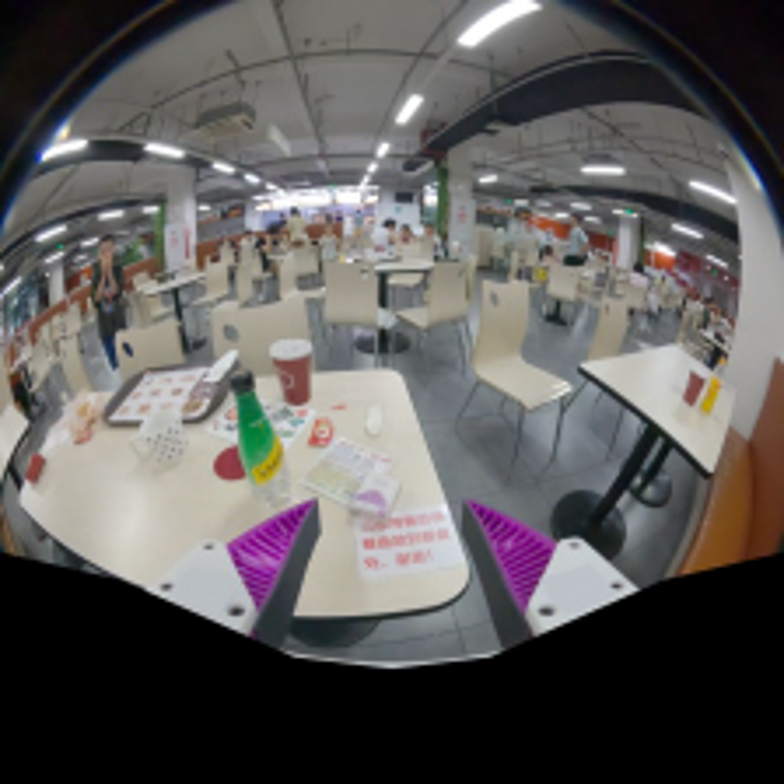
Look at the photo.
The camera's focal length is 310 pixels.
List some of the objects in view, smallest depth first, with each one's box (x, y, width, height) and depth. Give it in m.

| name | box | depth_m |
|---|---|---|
| green plastic bottle | [231, 371, 59, 137] | 0.372 |
| white paper sign | [354, 504, 112, 77] | 0.380 |
| red paper cup | [270, 340, 42, 66] | 0.581 |
| beige chair | [116, 322, 70, 60] | 0.866 |
| beige chair | [214, 294, 98, 80] | 0.910 |
| beige chair | [567, 298, 63, 112] | 1.489 |
| beige chair | [458, 280, 112, 200] | 1.572 |
| beige chair | [322, 262, 56, 102] | 1.813 |
| beige chair | [396, 262, 73, 112] | 1.894 |
| beige chair | [546, 266, 35, 38] | 2.884 |
| beige chair | [189, 262, 42, 67] | 2.965 |
| white paper sign | [164, 224, 25, 46] | 4.527 |

